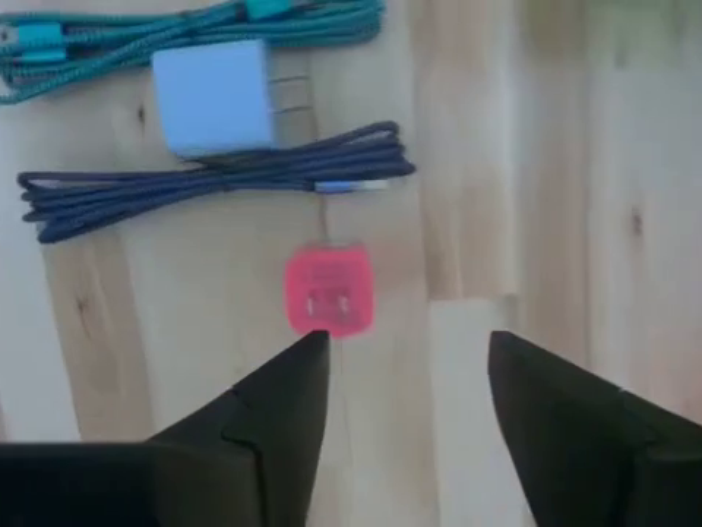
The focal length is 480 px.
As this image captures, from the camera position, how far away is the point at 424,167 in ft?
0.709

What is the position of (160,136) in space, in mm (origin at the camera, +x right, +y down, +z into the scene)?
(-85, -57, 214)

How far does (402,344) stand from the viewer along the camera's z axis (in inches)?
9.07

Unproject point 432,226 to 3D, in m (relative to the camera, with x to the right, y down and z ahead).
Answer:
(0.038, -0.017, 0.221)

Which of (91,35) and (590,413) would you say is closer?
(590,413)

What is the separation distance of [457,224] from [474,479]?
13.3cm

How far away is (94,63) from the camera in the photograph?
19.8 cm

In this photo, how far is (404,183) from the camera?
217 mm

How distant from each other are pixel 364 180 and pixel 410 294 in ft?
0.203

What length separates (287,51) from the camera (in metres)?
0.208

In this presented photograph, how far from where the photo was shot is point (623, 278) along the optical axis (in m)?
0.225

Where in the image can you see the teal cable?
(160, 35)

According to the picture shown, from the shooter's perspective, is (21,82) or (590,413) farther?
(21,82)

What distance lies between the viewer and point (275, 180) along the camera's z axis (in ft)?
0.655

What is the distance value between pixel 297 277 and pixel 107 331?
0.358 ft

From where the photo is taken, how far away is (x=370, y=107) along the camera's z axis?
0.695 ft

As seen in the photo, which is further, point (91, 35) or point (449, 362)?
point (449, 362)

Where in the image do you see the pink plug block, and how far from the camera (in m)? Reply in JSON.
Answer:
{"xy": [328, 287], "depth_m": 0.186}

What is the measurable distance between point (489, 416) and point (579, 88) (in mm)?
162
